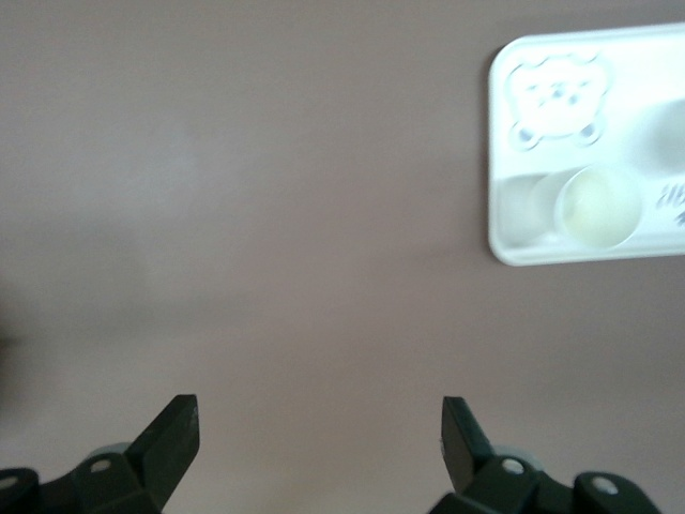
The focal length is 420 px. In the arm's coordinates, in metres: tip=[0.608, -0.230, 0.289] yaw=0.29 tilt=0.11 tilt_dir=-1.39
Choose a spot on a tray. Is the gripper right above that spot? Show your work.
Tray: at (583, 101)
Going straight down, the gripper lands at: (339, 266)
Offset right in the image ≈ 0.247 m
Offset up in the image ≈ 0.167 m
Image right, in the arm's axes = (cos(yaw), sin(yaw)) = (cos(0.29), sin(0.29)) = (0.958, 0.286)
Image up, in the arm's axes = (-sin(yaw), cos(yaw)) = (-0.286, 0.958)
Move = offset right · image right + offset up · image up = 0.247 · (0.958, 0.286) + 0.167 · (-0.286, 0.958) = (0.189, 0.231) m
Target = tip + move = (0.608, -0.230) + (0.189, 0.231) = (0.797, 0.001) m
Distance to move = √(0.189² + 0.231²) = 0.298 m
Lined up (within 0.02 m)? 0.298 ≥ 0.02, so no
